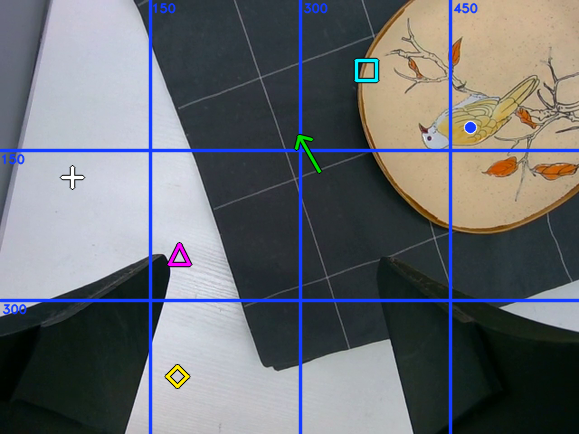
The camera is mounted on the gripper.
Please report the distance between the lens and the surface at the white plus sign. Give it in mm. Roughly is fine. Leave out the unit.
300
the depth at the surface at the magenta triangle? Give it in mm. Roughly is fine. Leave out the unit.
304
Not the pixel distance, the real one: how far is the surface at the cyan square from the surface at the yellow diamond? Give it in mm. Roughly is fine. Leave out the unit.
304
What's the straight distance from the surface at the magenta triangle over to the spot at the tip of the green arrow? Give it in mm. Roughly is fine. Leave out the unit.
143
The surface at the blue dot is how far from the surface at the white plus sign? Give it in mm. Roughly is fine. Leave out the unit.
335
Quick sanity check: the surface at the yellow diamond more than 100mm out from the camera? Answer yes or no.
yes
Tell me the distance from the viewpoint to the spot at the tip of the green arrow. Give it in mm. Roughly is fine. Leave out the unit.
292
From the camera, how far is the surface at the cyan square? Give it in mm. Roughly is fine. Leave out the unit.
271
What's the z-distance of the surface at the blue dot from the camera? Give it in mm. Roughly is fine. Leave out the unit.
284
